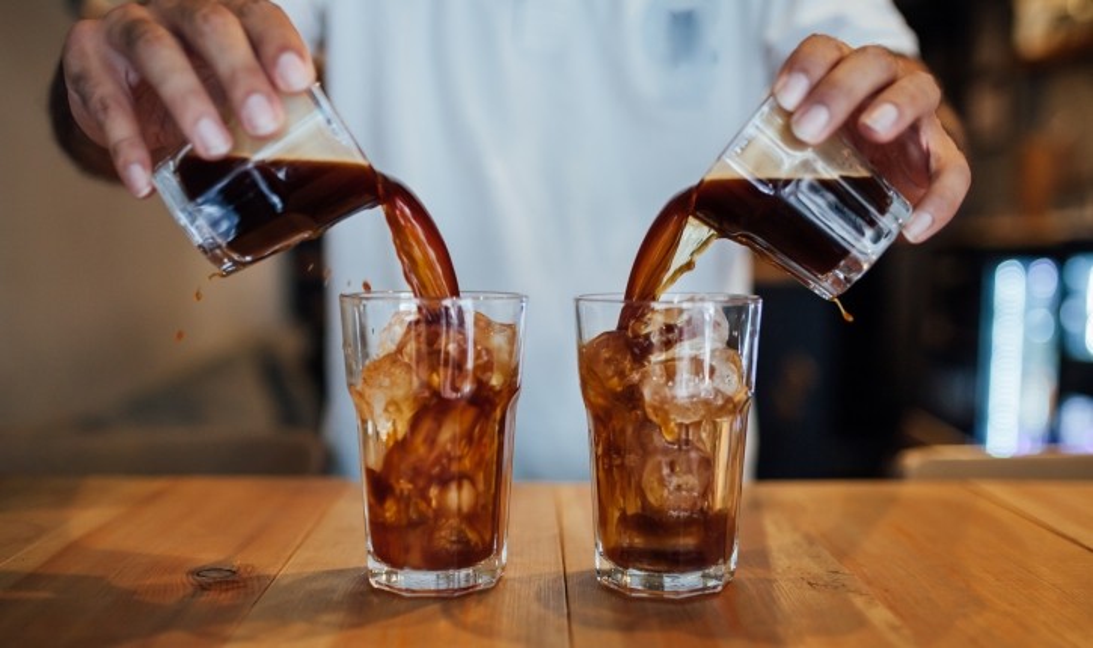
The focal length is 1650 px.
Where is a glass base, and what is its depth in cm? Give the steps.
Location: (664, 580)
Opposite edges: (596, 577), (731, 580)
Size in the image = √((731 − 596)² + (580 − 577)²) = 135 px
Physical size ≈ 6.3 cm
Distance = focal length × physical size / size in the image = 1650 × 6.3 / 135 = 77.0 cm
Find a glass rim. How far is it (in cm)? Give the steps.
Location: (674, 299)
Opposite edges: (573, 299), (762, 299)
Size in the image = 762 − 573 = 189 px
Physical size ≈ 8.7 cm
Distance = focal length × physical size / size in the image = 1650 × 8.7 / 189 = 76.0 cm
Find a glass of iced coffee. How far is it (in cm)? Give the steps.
Location: (667, 436)
Opposite edges: (664, 596), (670, 294)
Size in the image = √((670 − 664)² + (596 − 294)²) = 302 px
Physical size ≈ 13.9 cm
Distance = focal length × physical size / size in the image = 1650 × 13.9 / 302 = 75.9 cm
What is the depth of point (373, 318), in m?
0.758
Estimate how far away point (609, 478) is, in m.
0.776
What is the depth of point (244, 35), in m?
0.739
